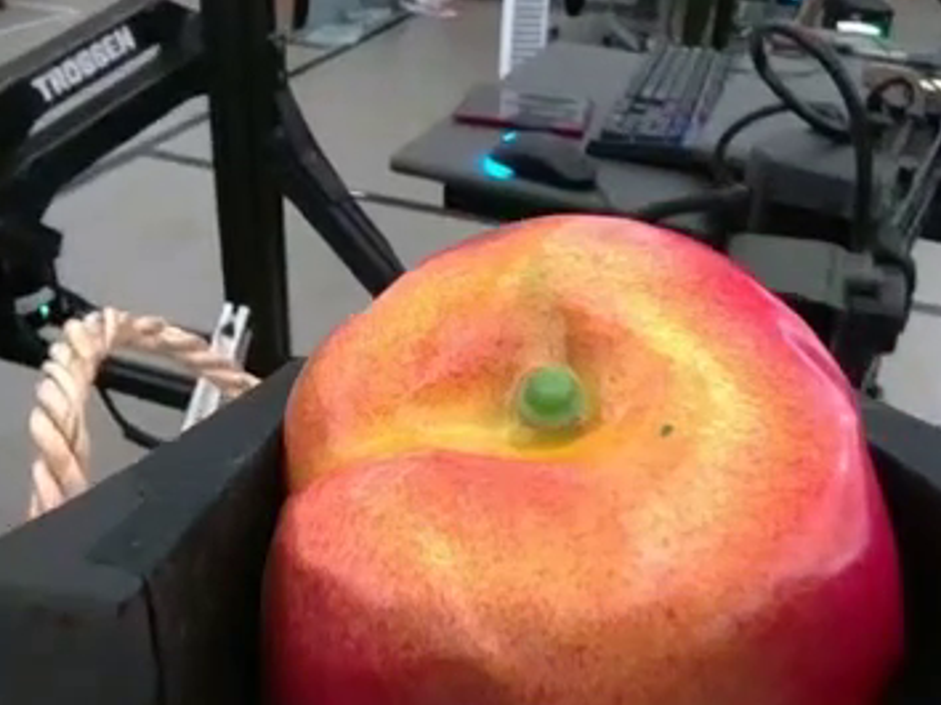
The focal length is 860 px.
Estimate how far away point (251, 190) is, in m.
0.540
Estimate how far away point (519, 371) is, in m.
0.081
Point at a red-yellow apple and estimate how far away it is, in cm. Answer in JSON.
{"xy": [575, 493], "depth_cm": 7.1}
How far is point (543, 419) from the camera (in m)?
0.077
